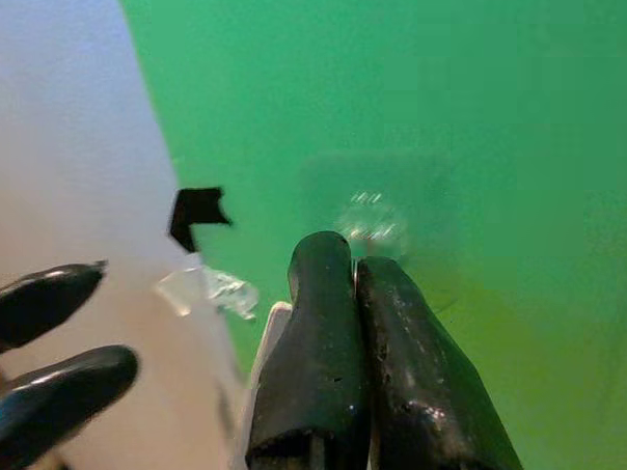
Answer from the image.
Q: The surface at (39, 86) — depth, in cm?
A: Somewhere near 24.5 cm.
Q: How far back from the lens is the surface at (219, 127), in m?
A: Its depth is about 0.166 m.
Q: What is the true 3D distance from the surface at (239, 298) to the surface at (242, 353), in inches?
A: Somewhere around 1.8 in.
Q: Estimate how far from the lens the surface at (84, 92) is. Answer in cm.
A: Somewhere near 21.9 cm.
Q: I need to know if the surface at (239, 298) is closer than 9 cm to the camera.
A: no
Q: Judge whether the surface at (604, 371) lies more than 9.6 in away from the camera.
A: no
